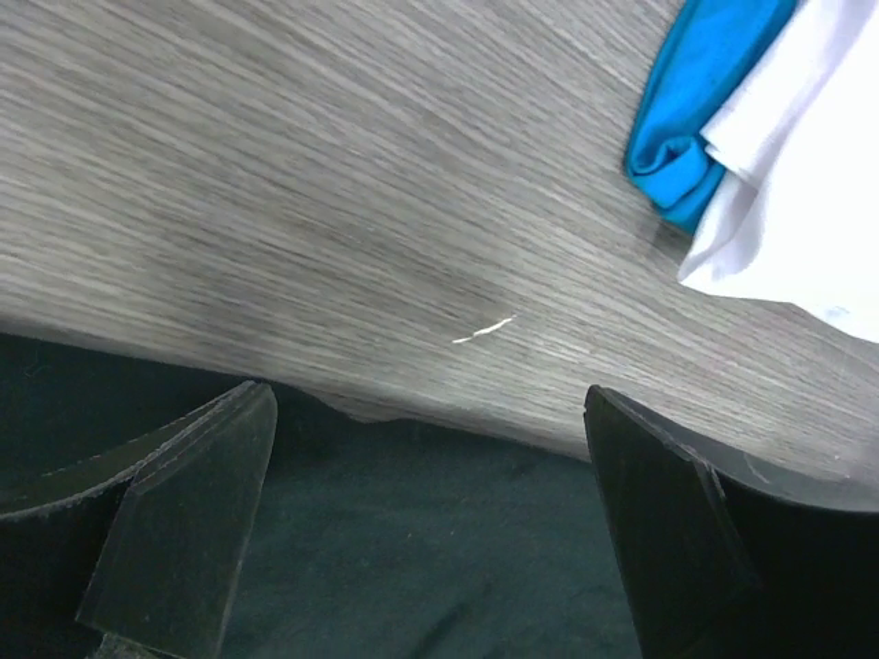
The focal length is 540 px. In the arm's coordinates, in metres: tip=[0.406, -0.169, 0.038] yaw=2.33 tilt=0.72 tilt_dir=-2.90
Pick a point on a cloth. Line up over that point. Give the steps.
Cloth: pixel (718, 37)
Where the gripper would land: (401, 373)
Offset right in the image ≈ 0.096 m
Offset up in the image ≈ 0.100 m
Image right, in the arm's axes = (cos(yaw), sin(yaw)) = (cos(2.33), sin(2.33)) = (-0.688, 0.725)
Image up, in the arm's axes = (-sin(yaw), cos(yaw)) = (-0.725, -0.688)
Move = offset right × image right + offset up × image up = 0.096 × (-0.688, 0.725) + 0.100 × (-0.725, -0.688) = (-0.139, 0.001) m
Goal = tip + move = (0.406, -0.169) + (-0.139, 0.001) = (0.267, -0.168) m
Length of the move = √((-0.139)² + 0.001²) = 0.139 m
Lined up before the move (within 0.02 m)? 0.139 ≥ 0.02, so no
